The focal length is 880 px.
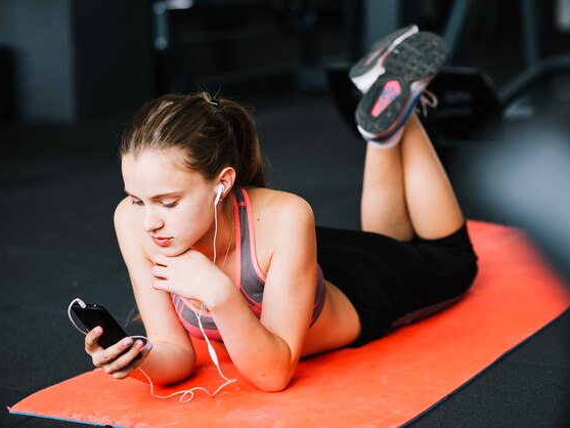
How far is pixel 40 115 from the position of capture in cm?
596

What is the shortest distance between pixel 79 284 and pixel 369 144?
39.0 inches

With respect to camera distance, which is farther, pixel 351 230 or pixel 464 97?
pixel 464 97

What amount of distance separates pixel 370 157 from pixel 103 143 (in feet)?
10.4

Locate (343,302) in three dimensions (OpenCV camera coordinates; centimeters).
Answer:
(13, 20, 195)

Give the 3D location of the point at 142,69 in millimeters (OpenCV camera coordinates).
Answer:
(-1004, -1022, 6216)

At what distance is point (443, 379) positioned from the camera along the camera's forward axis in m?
1.81

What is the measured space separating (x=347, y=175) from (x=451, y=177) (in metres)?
0.56

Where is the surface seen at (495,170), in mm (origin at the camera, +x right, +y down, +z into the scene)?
(976, -201, 4052)

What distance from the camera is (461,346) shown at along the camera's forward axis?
6.61ft

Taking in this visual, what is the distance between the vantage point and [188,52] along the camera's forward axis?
21.6 ft

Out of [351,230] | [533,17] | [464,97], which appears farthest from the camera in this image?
[533,17]

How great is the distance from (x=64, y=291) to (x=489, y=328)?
4.00 feet

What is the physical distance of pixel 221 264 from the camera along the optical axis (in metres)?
1.73

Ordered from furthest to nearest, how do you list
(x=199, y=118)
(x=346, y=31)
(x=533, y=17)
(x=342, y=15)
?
(x=342, y=15) → (x=346, y=31) → (x=533, y=17) → (x=199, y=118)

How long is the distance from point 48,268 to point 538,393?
167 cm

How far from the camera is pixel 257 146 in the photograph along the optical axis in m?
1.77

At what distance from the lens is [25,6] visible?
5.89m

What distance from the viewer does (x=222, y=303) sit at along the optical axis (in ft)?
5.07

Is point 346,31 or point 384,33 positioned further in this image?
point 346,31

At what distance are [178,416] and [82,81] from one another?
4.55 m

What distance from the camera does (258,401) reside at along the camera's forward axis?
169cm

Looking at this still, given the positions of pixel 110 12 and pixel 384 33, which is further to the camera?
pixel 110 12
